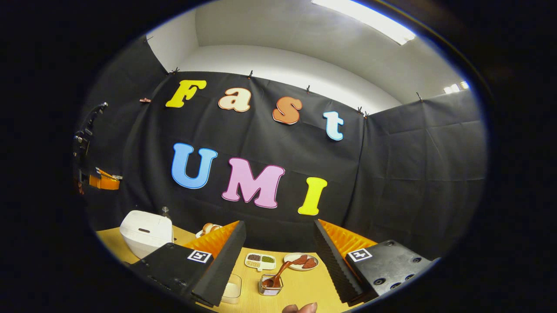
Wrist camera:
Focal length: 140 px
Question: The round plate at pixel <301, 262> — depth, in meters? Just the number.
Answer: 0.56

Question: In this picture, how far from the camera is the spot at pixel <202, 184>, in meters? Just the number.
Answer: 0.80

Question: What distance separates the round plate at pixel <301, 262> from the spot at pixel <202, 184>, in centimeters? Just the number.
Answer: 80

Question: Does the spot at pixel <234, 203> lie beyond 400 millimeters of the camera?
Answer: yes

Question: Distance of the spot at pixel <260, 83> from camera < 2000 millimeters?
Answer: yes

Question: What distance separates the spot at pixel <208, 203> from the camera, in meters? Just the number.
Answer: 0.79

